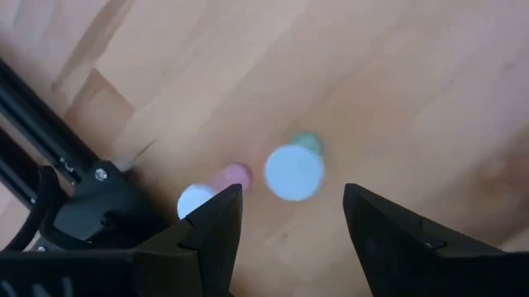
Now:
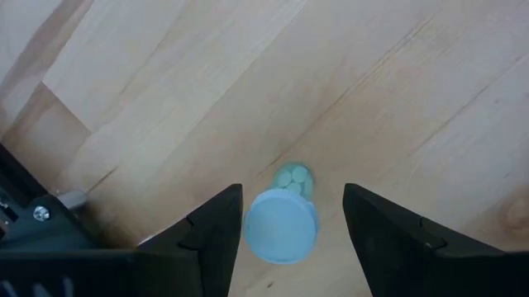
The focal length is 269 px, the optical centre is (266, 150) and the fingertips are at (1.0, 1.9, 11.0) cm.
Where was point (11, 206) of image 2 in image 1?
[75, 170]
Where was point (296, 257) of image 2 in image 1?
[306, 194]
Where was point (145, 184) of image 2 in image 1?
[181, 152]
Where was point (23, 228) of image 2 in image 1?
[85, 187]
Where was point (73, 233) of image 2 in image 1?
[125, 191]
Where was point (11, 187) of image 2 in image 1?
[74, 155]
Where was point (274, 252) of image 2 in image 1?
[289, 192]
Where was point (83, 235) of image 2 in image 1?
[132, 193]
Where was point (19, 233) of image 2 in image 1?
[82, 191]
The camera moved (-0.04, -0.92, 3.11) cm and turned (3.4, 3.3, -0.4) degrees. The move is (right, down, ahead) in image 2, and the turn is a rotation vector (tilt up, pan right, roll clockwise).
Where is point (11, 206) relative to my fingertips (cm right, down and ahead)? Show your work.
In image 1: (75, 170)
Lens distortion: small
With the camera's turn undone = (75, 170) rotated by (-3.4, -3.3, 0.4) degrees = (49, 186)
Disparity in x = 49 - 11 = 38 px
Pixels from centre = 49 - 266 = -217 px
Depth = (focal length · move right - pixels from centre · move ahead) / disparity = (269 · (-0.04) - (-217) · 3.11) / 38 = (-10.76 - (-674.87)) / 38 = 664.11 / 38 = 17.5 cm
Right of the camera ≈ -16.9 cm
Down from the camera ≈ 3.7 cm
From the fingertips = (right, down, depth) - fingertips = (-16.9, 3.7, 17.5) - (1.0, 1.9, 11.0) = (-17.9, 1.8, 6.5) cm
If I closed now, would that point be between the fingertips? no
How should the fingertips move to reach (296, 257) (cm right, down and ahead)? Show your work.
In image 1: (306, 194)
Lens distortion: small
With the camera's turn undone = (306, 194) rotated by (-3.4, -3.3, 0.4) degrees = (290, 210)
Disparity in y = 210 - 257 = -47 px
Pixels from centre = 210 - 150 = 60 px
Depth = (focal length · move down - pixels from centre · move ahead) / disparity = (269 · (-0.92) - 60 · 3.11) / (-47) = (-247.48 - 186.6) / (-47) = -434.08 / (-47) = 9.2 cm
Right of the camera = (x - centre x) · depth / focal length = (296 - 266) · 9.2 / 269 = 1.0 cm
Down from the camera = (y - centre y) · depth / focal length = (257 - 150) · 9.2 / 269 = 3.7 cm
From the fingertips = (right, down, depth) - fingertips = (1.0, 3.7, 9.2) - (1.0, 1.9, 11.0) = (0.0, 1.8, -1.8) cm
If I closed now, would that point be between the fingertips? maybe
